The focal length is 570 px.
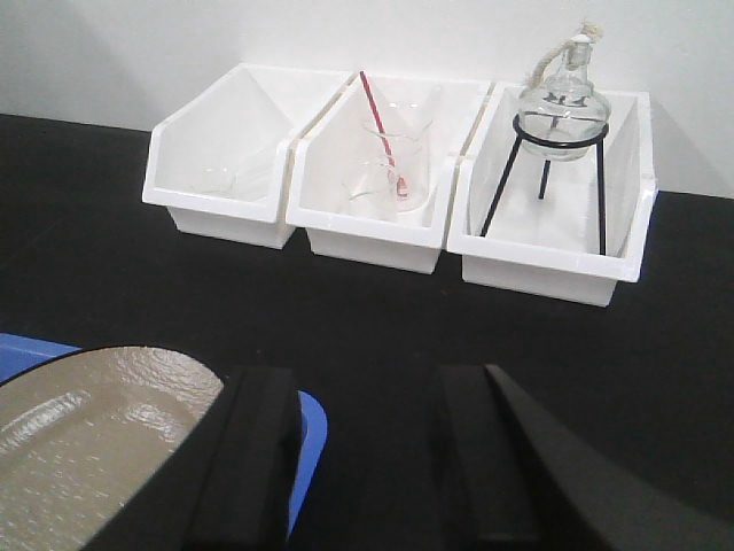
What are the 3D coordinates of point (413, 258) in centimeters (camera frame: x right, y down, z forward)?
(4.3, 0.0, 54.4)

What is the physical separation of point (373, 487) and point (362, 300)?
18.6cm

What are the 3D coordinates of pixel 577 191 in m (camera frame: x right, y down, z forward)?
(0.230, -0.075, 0.630)

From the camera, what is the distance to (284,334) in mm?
505

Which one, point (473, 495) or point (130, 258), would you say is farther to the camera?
point (130, 258)

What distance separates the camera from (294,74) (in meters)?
0.69

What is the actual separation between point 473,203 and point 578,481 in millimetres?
453

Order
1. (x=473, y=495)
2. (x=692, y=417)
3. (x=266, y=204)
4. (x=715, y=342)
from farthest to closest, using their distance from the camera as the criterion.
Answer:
(x=266, y=204) → (x=715, y=342) → (x=692, y=417) → (x=473, y=495)

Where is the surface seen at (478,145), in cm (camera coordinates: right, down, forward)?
(10.1, -10.5, 52.1)

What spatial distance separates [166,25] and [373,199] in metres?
0.35

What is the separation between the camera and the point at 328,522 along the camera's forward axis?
372mm

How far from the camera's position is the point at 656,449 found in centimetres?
39.9

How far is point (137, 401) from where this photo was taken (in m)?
0.42

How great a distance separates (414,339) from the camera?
491 millimetres

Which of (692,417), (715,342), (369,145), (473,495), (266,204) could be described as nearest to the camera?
(473,495)

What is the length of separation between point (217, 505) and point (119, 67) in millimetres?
826

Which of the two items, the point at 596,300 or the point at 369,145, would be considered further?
the point at 369,145

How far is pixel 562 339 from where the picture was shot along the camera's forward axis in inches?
18.92

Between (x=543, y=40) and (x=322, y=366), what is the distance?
399 millimetres

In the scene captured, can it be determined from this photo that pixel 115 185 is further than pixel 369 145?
Yes

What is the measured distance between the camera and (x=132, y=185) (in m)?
0.72

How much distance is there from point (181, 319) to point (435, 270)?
24.5cm

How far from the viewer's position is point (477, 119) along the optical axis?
0.58 meters
